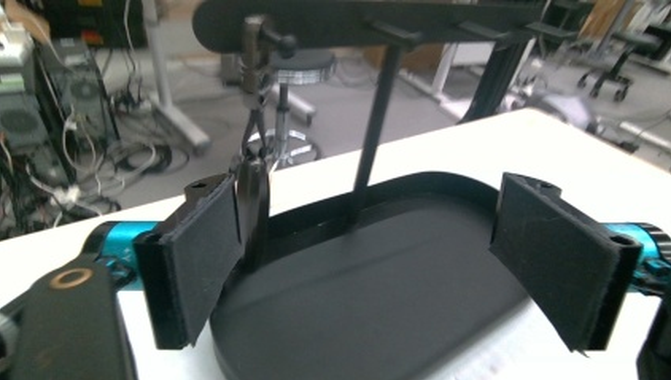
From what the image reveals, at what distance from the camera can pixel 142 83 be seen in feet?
5.720

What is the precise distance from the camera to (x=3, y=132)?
39.58 inches

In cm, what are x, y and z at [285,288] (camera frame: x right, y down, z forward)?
(-3.8, 7.5, 26.3)

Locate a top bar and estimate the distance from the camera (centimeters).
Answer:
(356, 16), 18.4 centimeters

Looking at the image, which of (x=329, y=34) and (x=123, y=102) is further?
(x=123, y=102)

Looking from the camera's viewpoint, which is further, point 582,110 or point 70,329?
point 582,110

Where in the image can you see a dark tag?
(253, 186)

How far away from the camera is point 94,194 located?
115.5cm

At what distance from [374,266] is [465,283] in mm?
78

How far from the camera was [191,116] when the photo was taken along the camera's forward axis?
5.460 ft

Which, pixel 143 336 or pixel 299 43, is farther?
pixel 143 336

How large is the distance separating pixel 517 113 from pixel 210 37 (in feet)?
2.074

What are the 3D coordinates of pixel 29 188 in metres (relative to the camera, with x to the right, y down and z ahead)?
(-0.960, -0.005, 1.074)

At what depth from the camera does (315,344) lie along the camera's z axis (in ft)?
0.762

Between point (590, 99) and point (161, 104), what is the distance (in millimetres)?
3093

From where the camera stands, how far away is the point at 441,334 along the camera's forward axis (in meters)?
0.250

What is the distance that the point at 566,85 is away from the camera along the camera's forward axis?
293.6 cm

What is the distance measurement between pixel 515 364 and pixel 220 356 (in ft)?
0.656

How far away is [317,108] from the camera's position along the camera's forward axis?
1.893 metres
